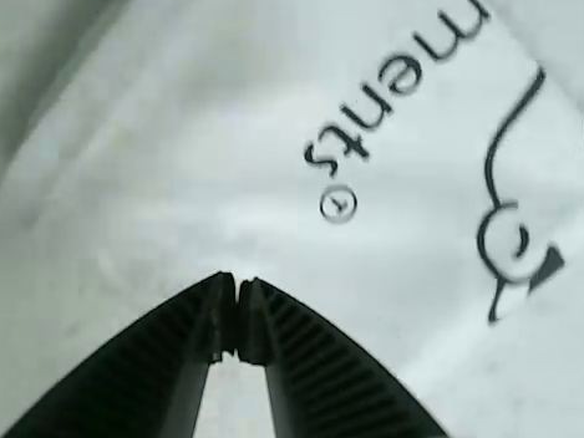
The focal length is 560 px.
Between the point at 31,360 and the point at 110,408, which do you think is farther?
the point at 31,360

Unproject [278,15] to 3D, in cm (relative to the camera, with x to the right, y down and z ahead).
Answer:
(-0.5, -6.7, 18.6)

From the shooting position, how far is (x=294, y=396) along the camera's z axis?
9.6 cm

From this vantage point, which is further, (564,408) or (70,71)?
(564,408)

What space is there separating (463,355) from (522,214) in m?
0.059

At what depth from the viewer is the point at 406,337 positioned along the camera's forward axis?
22.0 cm

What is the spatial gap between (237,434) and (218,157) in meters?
0.112

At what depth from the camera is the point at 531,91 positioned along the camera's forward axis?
0.199 metres

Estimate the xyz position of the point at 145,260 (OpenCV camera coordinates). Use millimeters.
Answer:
(-54, 15, 203)

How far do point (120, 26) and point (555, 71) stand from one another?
14.8 centimetres

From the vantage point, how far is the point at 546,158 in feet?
0.676

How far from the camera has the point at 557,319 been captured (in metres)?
0.223

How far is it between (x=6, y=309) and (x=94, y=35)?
0.104 m

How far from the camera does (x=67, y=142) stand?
0.189 meters

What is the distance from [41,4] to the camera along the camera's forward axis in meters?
0.176

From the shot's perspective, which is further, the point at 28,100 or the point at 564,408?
the point at 564,408

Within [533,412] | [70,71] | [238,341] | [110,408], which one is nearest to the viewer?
[110,408]

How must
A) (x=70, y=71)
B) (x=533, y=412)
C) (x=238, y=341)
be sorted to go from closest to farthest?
(x=238, y=341) < (x=70, y=71) < (x=533, y=412)

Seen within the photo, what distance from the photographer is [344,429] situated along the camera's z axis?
0.288 feet

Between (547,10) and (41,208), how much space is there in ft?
0.609

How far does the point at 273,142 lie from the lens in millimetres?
197

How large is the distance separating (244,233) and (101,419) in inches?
4.74

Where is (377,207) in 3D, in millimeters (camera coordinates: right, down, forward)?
(31, -4, 205)
